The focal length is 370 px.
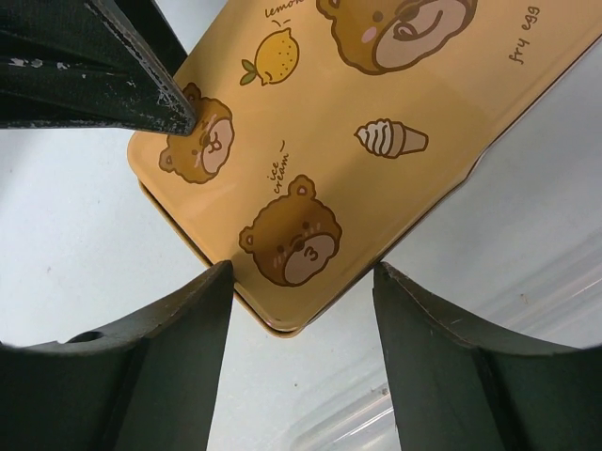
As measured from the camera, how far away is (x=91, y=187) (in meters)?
0.27

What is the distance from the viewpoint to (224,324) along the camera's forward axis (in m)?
0.13

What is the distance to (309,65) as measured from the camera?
145 mm

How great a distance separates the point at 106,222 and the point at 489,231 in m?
0.25

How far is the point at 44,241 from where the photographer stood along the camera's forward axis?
0.29 meters

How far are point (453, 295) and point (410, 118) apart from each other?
0.10 m

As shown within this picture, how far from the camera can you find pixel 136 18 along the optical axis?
152mm

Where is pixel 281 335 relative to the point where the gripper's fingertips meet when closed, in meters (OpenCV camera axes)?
(-0.009, 0.029, 0.007)

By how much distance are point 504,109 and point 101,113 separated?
146 millimetres

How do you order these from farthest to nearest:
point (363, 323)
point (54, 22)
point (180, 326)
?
point (363, 323)
point (54, 22)
point (180, 326)

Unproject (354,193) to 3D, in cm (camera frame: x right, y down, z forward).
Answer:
(1.9, -1.3, 14.1)

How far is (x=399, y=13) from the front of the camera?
133 millimetres

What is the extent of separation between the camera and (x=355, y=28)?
0.14 m

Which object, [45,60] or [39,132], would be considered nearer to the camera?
[45,60]

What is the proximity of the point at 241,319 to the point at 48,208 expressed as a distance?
186 millimetres

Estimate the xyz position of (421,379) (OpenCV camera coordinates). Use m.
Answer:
(0.028, 0.036, 0.087)

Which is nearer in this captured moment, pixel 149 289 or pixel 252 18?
pixel 252 18

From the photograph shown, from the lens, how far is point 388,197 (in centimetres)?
13.7

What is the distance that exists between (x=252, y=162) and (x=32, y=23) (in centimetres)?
8.2

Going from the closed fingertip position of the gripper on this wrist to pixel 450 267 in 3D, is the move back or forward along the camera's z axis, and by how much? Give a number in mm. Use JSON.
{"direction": "forward", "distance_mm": 37}

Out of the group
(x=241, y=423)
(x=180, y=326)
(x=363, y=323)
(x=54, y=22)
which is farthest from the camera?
(x=241, y=423)

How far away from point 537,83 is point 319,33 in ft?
0.26

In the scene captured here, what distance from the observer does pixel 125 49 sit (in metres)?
0.12

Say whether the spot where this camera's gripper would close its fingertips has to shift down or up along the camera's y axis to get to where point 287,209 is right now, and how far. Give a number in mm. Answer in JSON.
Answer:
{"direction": "up", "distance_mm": 25}

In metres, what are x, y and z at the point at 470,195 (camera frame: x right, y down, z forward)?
(0.081, -0.016, 0.180)

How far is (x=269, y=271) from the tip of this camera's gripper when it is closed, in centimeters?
1.4

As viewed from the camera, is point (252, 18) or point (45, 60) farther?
point (252, 18)
